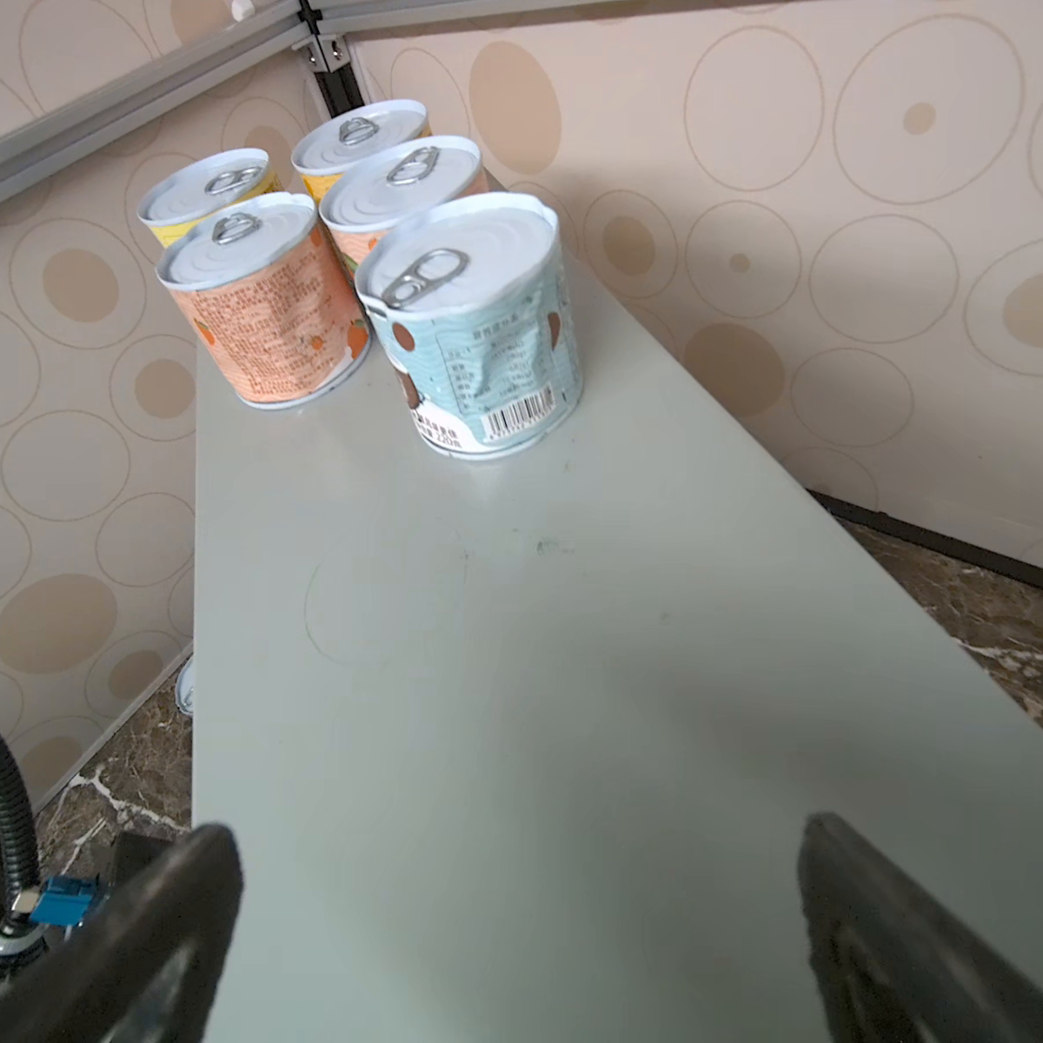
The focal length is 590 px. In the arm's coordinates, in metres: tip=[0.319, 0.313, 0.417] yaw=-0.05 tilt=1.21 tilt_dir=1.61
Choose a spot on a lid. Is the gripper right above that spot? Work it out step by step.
Lid: at (382, 124)
Going straight down, the gripper lands at: (565, 914)
Gap right in the picture ≈ -0.069 m
Gap up in the picture ≈ 0.330 m
Picture right, in the arm's axes = (cos(yaw), sin(yaw)) = (cos(-0.05), sin(-0.05)) = (0.999, -0.050)
Picture up, in the arm's axes = (-sin(yaw), cos(yaw)) = (0.050, 0.999)
Move = gap right × picture right + gap up × picture up = -0.069 × (0.999, -0.050) + 0.330 × (0.050, 0.999) = (-0.052, 0.333) m
Target = tip + move = (0.319, 0.313) + (-0.052, 0.333) = (0.267, 0.646) m
Distance to move = √((-0.052)² + 0.333²) = 0.337 m
Lined up (within 0.02 m)? 0.337 ≥ 0.02, so no
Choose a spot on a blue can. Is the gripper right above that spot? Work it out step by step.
Blue can: at (463, 295)
Going straight down, the gripper lands at: (565, 914)
Gap right in the picture ≈ -0.015 m
Gap up in the picture ≈ 0.151 m
Picture right, in the arm's axes = (cos(yaw), sin(yaw)) = (cos(-0.05), sin(-0.05)) = (0.999, -0.050)
Picture up, in the arm's axes = (-sin(yaw), cos(yaw)) = (0.050, 0.999)
Move = gap right × picture right + gap up × picture up = -0.015 × (0.999, -0.050) + 0.151 × (0.050, 0.999) = (-0.007, 0.152) m
Target = tip + move = (0.319, 0.313) + (-0.007, 0.152) = (0.312, 0.465) m
Distance to move = √((-0.007)² + 0.152²) = 0.152 m
Lined up (within 0.02 m)? 0.152 ≥ 0.02, so no
